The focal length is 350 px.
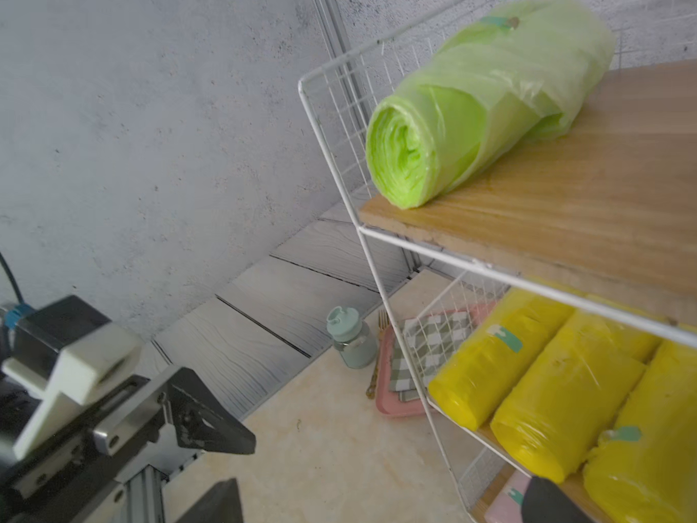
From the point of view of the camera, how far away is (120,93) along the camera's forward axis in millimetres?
554

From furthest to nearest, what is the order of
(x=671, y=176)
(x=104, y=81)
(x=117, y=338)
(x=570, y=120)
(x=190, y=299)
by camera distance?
(x=190, y=299)
(x=104, y=81)
(x=117, y=338)
(x=570, y=120)
(x=671, y=176)

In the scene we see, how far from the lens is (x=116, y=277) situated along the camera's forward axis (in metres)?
0.603

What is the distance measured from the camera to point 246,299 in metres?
0.713

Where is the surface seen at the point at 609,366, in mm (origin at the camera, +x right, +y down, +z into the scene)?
(160, 60, 190)

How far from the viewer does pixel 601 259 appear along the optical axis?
0.331 ft

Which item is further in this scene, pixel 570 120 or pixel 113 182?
pixel 113 182

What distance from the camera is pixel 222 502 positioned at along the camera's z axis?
78 mm

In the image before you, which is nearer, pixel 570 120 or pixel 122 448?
pixel 570 120

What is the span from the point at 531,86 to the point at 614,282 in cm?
9.3

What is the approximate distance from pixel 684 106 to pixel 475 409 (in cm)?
19.2

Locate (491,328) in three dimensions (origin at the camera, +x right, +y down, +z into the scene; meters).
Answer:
(0.111, 0.049, 0.251)

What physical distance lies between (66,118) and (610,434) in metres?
0.692

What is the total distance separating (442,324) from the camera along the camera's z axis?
2.119 feet

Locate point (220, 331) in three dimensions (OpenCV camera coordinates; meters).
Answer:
(-0.246, 0.131, 0.699)

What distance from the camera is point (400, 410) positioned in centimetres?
55.7

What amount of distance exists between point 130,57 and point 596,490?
696mm

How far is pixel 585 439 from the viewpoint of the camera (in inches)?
6.89

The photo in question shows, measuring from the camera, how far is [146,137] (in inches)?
22.83

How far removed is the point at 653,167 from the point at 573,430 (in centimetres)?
13.3

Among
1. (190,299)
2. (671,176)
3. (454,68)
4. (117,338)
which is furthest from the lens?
(190,299)

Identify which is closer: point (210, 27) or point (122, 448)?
point (122, 448)

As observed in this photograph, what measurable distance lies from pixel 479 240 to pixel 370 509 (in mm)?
471
